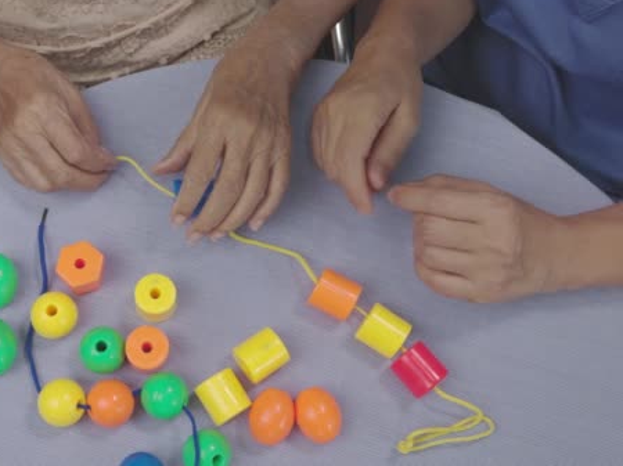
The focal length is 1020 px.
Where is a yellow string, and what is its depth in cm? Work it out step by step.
Pixel: (411, 439)
Edges: (118, 156), (467, 441)
Span in pixels = sqrt((467 - 118)^2 + (441 - 156)^2) = 451 px
Physical span ≈ 31.1 cm
Depth = focal length * physical span / span in pixels = 1020 * 31.1 / 451 = 70.3 cm
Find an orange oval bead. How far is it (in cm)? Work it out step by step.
Pixel: (272, 416)
Edges: (265, 444), (277, 389)
Span in pixels = sqrt((277 - 265)^2 + (444 - 389)^2) = 56 px
Physical span ≈ 3.9 cm
Depth = focal length * physical span / span in pixels = 1020 * 3.9 / 56 = 71.0 cm
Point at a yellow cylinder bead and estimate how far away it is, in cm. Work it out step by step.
Pixel: (260, 354)
Edges: (240, 368), (283, 342)
Span in pixels = sqrt((283 - 240)^2 + (368 - 342)^2) = 50 px
Physical span ≈ 3.6 cm
Depth = focal length * physical span / span in pixels = 1020 * 3.6 / 50 = 73.4 cm
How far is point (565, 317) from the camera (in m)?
0.745
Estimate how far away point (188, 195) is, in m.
0.770
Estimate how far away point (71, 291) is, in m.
0.771
